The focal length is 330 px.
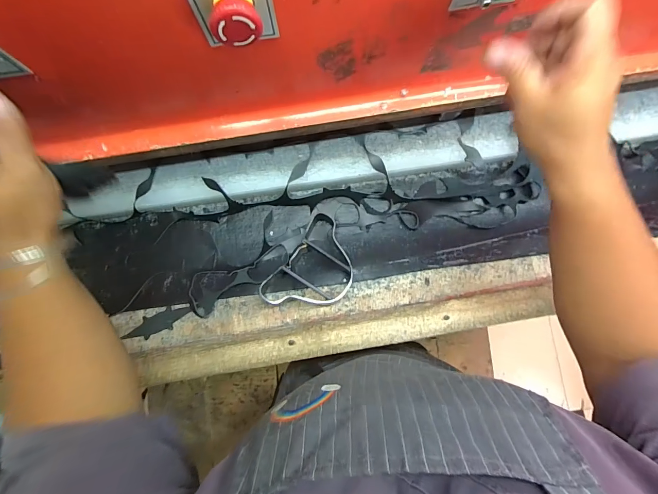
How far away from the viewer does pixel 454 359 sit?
51.37 inches

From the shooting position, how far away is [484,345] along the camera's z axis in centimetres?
131.7

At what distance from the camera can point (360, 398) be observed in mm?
263

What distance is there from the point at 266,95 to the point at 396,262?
319 mm

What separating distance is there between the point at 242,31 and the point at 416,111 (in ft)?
0.823

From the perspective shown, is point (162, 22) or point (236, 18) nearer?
point (236, 18)

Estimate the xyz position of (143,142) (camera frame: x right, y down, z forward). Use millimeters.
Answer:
(-224, -127, 403)

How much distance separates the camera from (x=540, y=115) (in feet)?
0.849

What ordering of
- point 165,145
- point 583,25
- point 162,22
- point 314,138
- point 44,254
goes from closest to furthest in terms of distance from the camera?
point 583,25 → point 44,254 → point 162,22 → point 165,145 → point 314,138

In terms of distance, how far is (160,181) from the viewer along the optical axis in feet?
1.513

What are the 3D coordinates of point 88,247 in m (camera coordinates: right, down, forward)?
(-0.337, 0.001, 0.467)

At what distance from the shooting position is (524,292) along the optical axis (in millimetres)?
440

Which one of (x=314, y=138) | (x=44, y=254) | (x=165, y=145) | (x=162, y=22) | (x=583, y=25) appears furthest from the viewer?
(x=314, y=138)

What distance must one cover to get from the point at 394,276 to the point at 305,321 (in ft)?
0.459

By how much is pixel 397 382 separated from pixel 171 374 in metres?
0.286

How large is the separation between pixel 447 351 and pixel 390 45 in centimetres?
120.7

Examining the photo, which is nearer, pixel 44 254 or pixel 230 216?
pixel 44 254

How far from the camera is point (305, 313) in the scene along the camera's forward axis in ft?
1.515

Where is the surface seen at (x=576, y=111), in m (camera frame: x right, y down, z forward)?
(0.183, -0.100, 0.246)

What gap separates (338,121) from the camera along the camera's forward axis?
0.424 meters

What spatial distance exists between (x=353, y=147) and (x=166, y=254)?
0.311 m

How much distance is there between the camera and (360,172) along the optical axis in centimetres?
46.8

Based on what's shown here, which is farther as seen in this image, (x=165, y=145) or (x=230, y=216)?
(x=230, y=216)
